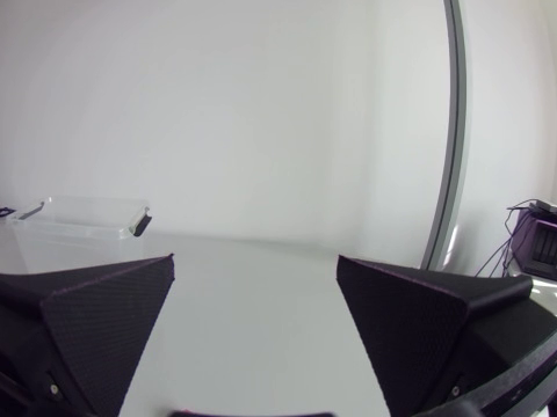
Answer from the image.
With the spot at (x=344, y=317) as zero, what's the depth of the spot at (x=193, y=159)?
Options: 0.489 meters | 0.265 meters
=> 0.265 meters
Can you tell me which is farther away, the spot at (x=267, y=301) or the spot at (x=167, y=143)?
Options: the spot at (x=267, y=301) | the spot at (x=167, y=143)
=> the spot at (x=167, y=143)
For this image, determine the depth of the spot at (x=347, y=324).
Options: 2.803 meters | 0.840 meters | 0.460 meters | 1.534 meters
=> 0.460 meters
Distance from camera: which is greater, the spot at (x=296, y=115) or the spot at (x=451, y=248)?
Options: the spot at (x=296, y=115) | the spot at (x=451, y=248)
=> the spot at (x=451, y=248)
